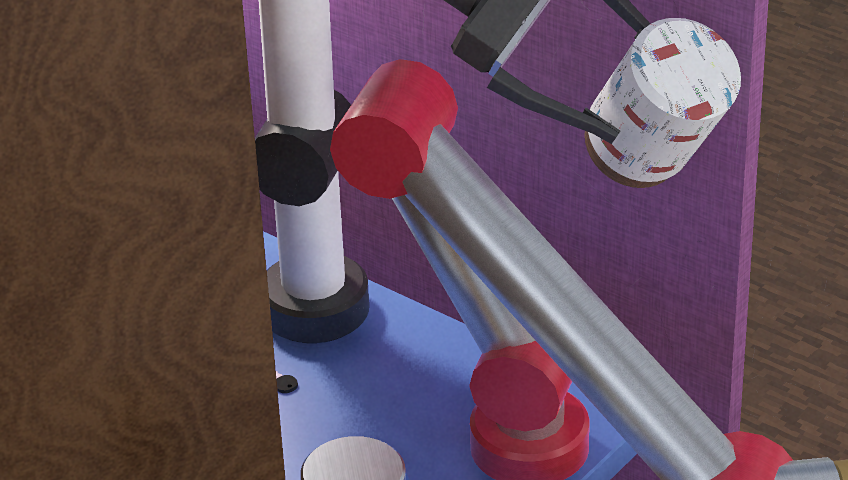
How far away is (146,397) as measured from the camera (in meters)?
1.521

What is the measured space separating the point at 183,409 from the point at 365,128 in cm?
26.2

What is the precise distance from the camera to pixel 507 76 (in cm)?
173.9

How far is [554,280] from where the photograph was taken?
1651 millimetres

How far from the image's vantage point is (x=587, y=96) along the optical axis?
6.264ft

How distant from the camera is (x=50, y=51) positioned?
4.417ft

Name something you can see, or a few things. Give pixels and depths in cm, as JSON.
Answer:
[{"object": "jar", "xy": [663, 101], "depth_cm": 170.0}]

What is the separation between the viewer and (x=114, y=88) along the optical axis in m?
1.380

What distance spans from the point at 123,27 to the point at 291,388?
24.37 inches

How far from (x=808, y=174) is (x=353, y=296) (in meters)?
1.646

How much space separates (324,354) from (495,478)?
0.721 feet

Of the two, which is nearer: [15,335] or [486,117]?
[15,335]

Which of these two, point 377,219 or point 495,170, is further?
point 377,219

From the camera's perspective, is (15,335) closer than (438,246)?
Yes

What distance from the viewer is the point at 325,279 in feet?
6.424

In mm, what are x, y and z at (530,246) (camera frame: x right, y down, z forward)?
(77, 5, 1660)

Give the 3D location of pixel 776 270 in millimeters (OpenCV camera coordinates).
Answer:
(505, 44, 3287)

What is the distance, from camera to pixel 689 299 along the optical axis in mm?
1952
